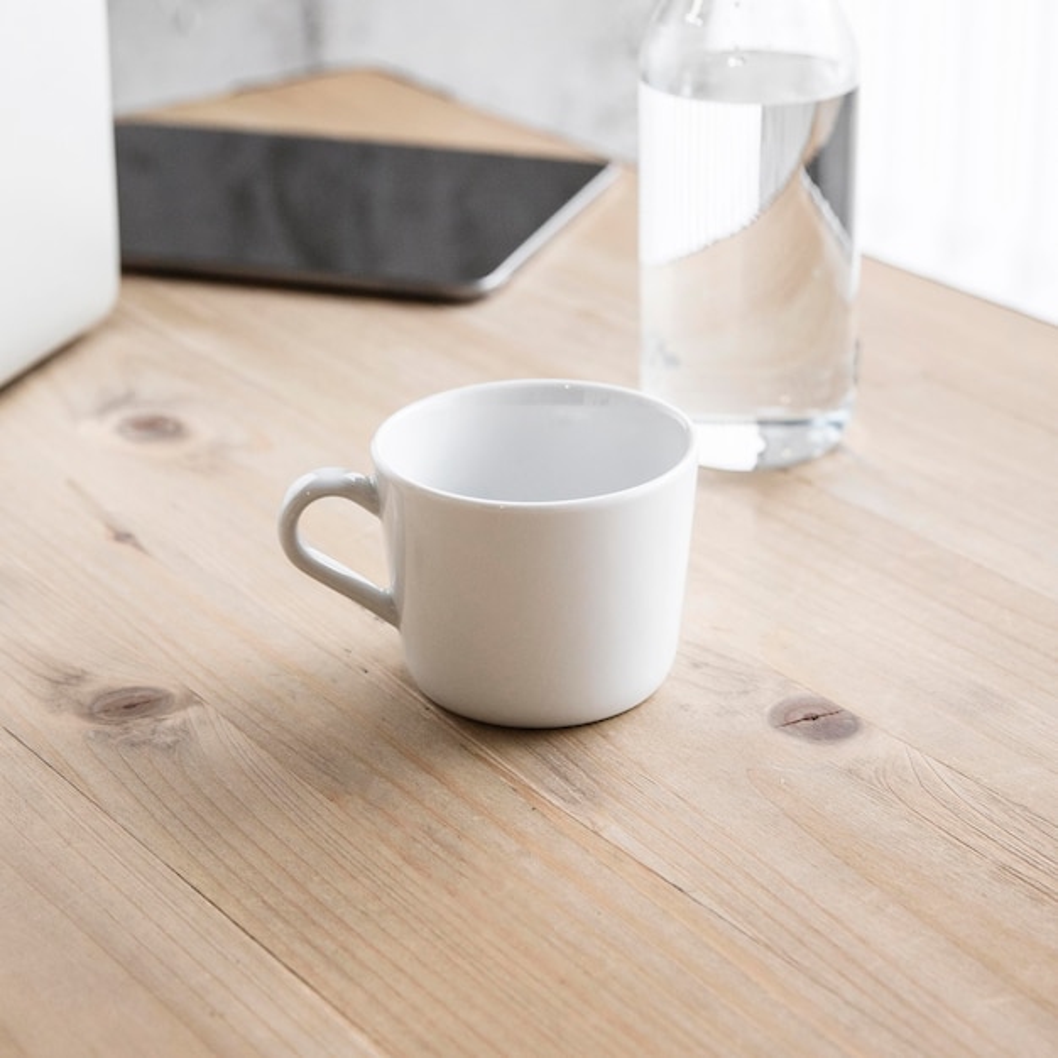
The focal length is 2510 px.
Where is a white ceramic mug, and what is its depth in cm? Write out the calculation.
Position in the image: (523, 546)
Edge pixels: (289, 489), (681, 583)
Span in the image = sqrt((681 - 289)^2 + (583 - 489)^2) = 403 px
Physical span ≈ 10.3 cm
Distance = focal length * physical span / span in the image = 2510 * 10.3 / 403 = 64.2 cm
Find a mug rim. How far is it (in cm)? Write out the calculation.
Position in the image: (536, 384)
Edge pixels: (370, 448), (695, 441)
Span in the image = sqrt((695 - 370)^2 + (448 - 441)^2) = 325 px
Physical span ≈ 8.2 cm
Distance = focal length * physical span / span in the image = 2510 * 8.2 / 325 = 63.3 cm
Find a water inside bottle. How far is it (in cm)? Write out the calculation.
Position in the image: (749, 256)
Edge pixels: (742, 56), (759, 465)
Span in the image = sqrt((759 - 742)^2 + (465 - 56)^2) = 409 px
Physical span ≈ 12.5 cm
Distance = focal length * physical span / span in the image = 2510 * 12.5 / 409 = 76.7 cm
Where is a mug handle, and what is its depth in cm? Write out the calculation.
Position in the image: (321, 560)
Edge pixels: (308, 474), (394, 626)
Span in the image = sqrt((394 - 308)^2 + (626 - 474)^2) = 175 px
Physical span ≈ 4.6 cm
Distance = focal length * physical span / span in the image = 2510 * 4.6 / 175 = 66.0 cm
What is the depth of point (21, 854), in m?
0.604
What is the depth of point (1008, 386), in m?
0.834
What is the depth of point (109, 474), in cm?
78.3
